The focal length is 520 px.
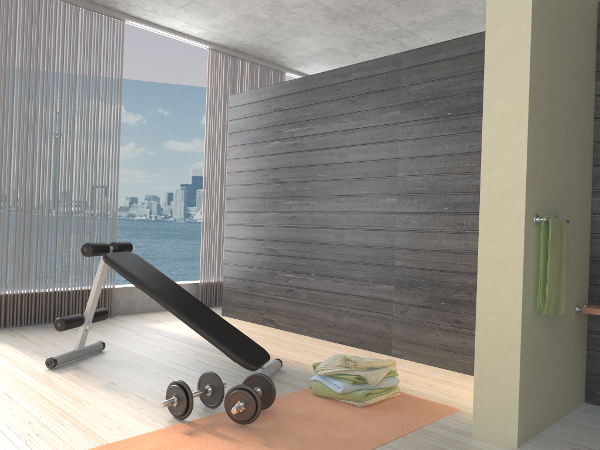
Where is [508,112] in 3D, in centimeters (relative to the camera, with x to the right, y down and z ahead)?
(89, -48, 222)

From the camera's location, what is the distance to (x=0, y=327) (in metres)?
4.10

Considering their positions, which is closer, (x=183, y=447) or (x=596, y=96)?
(x=183, y=447)

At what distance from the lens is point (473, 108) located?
327 cm

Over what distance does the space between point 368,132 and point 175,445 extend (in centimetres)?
258

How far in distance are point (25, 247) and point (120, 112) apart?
145cm

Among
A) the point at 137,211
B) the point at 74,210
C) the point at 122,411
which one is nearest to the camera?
the point at 122,411

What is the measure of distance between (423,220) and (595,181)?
1.06m

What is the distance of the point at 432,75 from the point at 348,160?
874 millimetres

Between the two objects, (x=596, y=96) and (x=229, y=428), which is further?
(x=596, y=96)

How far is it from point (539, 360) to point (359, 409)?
86cm

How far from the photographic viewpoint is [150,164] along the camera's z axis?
32929mm

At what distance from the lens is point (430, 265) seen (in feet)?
11.3

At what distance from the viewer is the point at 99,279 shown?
3225 mm

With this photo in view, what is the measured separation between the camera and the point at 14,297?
4164 mm

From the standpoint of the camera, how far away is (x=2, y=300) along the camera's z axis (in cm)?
410

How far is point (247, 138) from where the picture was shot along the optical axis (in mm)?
4847

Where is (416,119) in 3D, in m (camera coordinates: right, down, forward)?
(0.80, -0.72, 3.56)

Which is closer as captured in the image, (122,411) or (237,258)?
(122,411)

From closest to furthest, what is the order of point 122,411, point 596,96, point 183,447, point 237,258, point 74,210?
point 183,447
point 122,411
point 596,96
point 74,210
point 237,258

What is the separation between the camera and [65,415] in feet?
7.67

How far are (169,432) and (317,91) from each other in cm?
292

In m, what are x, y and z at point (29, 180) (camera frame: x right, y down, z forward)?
(-2.22, -0.36, 4.26)
